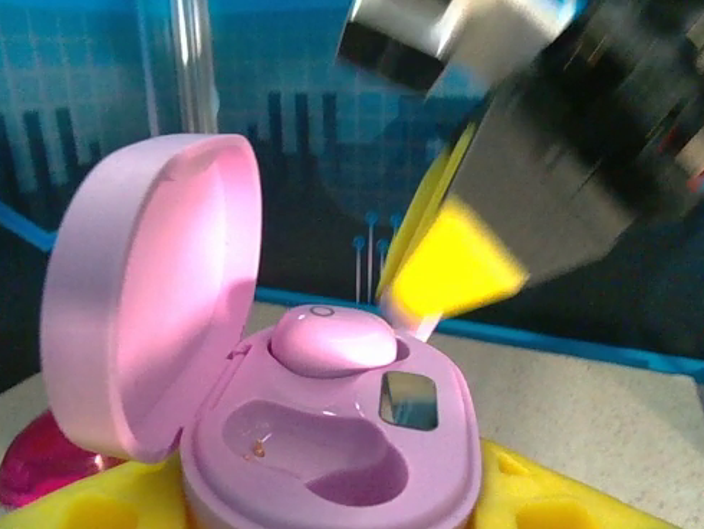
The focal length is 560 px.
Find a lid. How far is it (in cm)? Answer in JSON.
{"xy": [148, 291], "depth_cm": 7.8}
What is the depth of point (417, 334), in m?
0.184
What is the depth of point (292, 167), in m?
0.821
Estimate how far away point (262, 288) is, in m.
0.916
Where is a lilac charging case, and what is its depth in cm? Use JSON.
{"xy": [334, 480], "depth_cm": 6.9}
